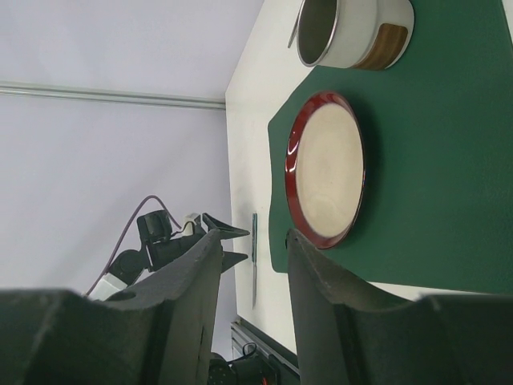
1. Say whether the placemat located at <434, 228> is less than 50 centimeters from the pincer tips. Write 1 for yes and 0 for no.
1
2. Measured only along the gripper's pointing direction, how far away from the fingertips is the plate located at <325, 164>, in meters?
Approx. 0.211 meters.
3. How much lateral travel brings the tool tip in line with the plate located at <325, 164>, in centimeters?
9.0 centimeters right.
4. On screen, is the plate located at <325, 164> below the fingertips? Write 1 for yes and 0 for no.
0.
